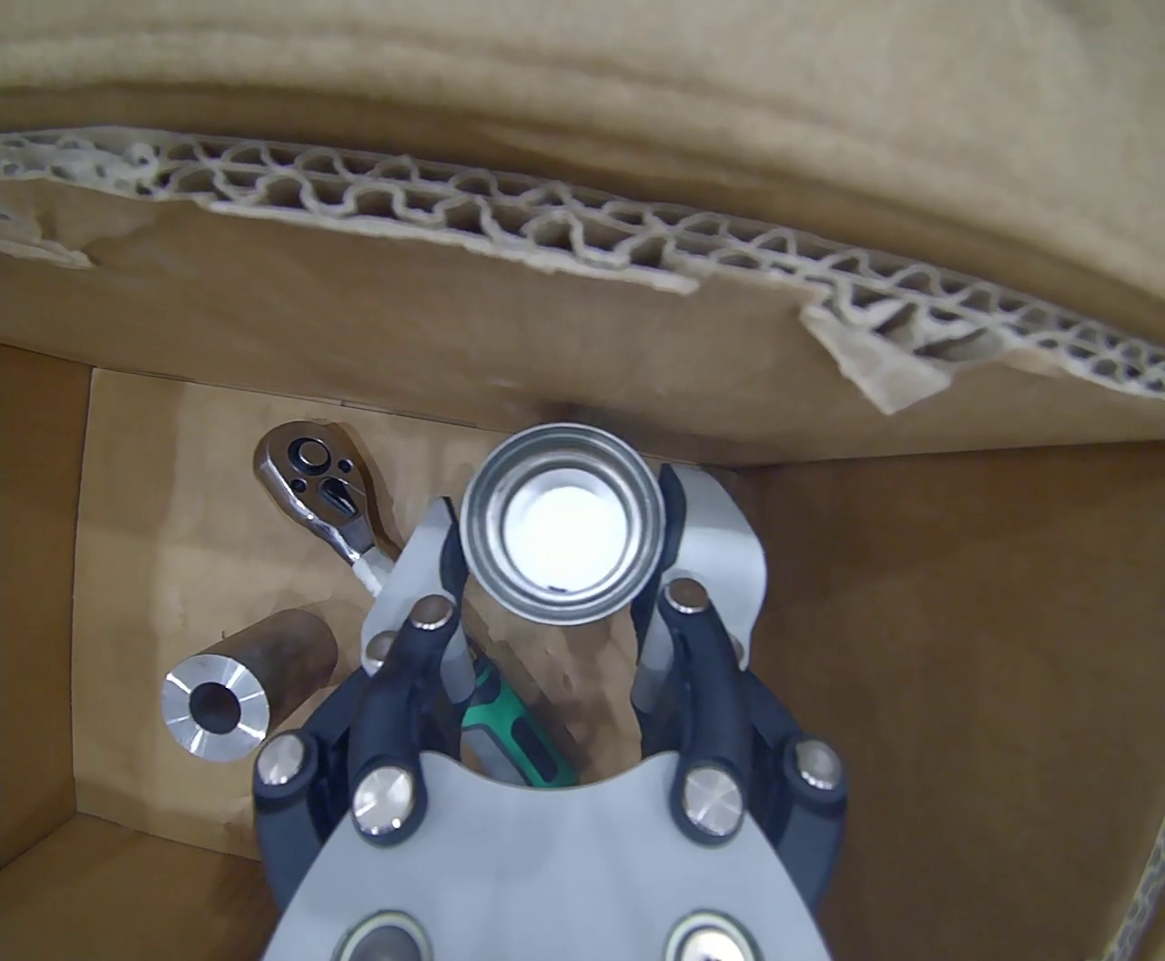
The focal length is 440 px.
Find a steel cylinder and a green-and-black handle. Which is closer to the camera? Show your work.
Steel cylinder: pixel (218, 703), depth ≈ 14.6 cm
Green-and-black handle: pixel (512, 727), depth ≈ 16.9 cm
Comparison: 14.6 < 16.9
Answer: steel cylinder
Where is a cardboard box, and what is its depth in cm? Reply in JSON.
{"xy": [912, 684], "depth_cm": 9.3}
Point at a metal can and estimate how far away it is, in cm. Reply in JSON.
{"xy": [561, 535], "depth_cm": 9.2}
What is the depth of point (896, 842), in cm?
8.8
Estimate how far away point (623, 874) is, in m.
0.05
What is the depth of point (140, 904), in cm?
16.3
